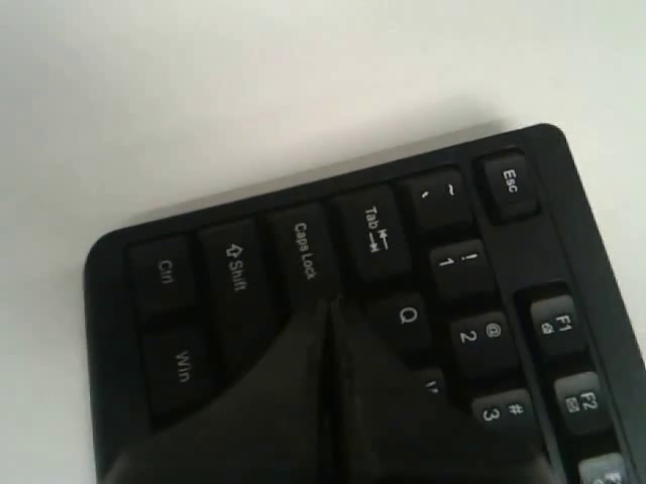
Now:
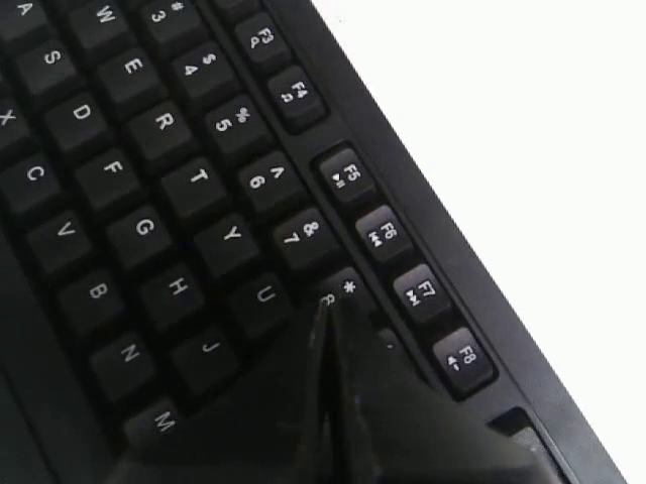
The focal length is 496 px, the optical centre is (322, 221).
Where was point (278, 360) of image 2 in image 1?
on the gripper
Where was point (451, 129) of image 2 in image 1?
out of view
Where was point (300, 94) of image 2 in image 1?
out of view
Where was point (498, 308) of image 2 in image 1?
out of view
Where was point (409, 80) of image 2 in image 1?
out of view
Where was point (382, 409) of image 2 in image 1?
on the gripper
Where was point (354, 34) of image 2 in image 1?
out of view
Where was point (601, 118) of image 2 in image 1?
out of view
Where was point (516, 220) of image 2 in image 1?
out of view
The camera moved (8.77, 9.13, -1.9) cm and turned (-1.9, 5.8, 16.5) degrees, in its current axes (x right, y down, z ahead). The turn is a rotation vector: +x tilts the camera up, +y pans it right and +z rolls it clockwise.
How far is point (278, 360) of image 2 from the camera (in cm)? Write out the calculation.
Match in image 1: it moves with the camera, so can't triangulate
Depth by eye ≈ 8.5 cm
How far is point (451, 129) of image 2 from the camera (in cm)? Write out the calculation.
Match in image 1: out of view, so can't triangulate
Depth by eye ≈ 15.9 cm
